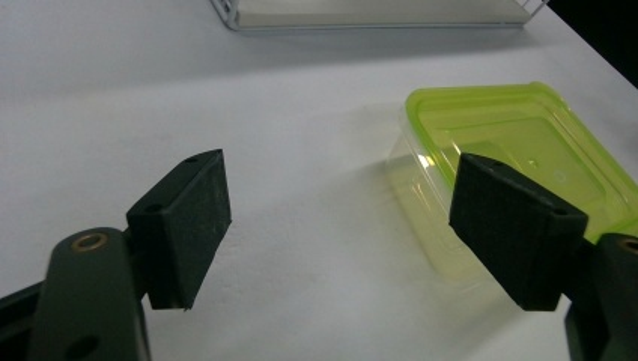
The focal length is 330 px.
What's the depth to the surface at <45, 173>? Measure in cm.
Answer:
13.1 centimetres
Compute the depth of the surface at <602, 65> in camera coordinates. Measure in cm.
Answer:
45.2 centimetres
How much distance separates the camera from the surface at <259, 307>? Measure in cm.
Answer:
13.5 centimetres
What's the distance to the surface at <468, 318> from the camera position? Measure in cm.
Answer:
16.8 centimetres
what depth is the surface at <15, 83> at
Measure in cm.
Answer:
14.6 centimetres
